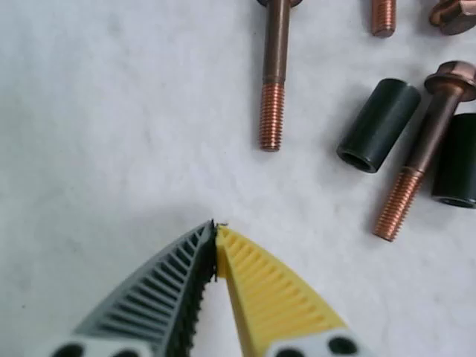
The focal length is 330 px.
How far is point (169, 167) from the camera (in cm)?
14.6
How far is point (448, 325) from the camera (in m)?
0.13
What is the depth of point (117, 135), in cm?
14.9
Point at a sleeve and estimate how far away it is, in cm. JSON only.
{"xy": [378, 125], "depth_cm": 13.0}
